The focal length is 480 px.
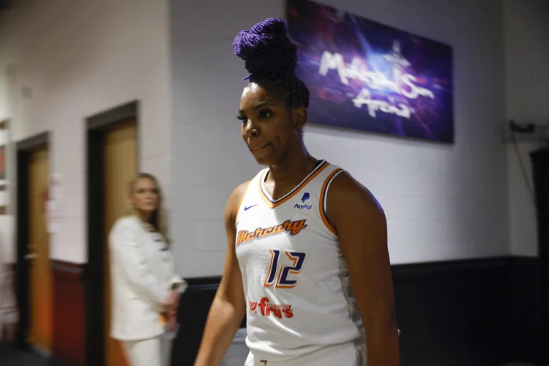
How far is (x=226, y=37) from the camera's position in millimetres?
2617

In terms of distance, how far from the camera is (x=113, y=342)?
322 centimetres

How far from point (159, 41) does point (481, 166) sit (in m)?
2.86

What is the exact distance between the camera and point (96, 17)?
127 inches

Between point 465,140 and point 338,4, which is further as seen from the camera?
point 465,140

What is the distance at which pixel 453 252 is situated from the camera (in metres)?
3.72

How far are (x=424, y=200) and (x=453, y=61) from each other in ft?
3.96

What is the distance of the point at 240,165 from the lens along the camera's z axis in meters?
2.62

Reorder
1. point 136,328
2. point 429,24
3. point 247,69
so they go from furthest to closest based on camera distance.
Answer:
point 429,24, point 136,328, point 247,69

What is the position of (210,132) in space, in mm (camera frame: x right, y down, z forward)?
(-337, -264, 2516)

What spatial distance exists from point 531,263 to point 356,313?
11.3 ft

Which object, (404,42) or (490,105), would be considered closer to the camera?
(404,42)

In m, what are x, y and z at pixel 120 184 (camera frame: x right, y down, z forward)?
(-1.03, 0.01, 3.19)

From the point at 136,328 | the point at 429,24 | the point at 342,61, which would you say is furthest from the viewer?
the point at 429,24

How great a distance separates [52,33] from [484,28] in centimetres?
366

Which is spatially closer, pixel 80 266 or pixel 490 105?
pixel 80 266

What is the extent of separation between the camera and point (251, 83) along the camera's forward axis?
1.21 m

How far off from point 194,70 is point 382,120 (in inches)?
56.4

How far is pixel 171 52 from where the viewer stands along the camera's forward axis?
2.42m

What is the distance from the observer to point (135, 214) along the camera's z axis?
2416 mm

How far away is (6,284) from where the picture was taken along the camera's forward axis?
3.12m

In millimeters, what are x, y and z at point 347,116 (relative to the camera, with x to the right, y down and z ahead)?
(474, -431, 3109)

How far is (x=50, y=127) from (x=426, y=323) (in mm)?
3380
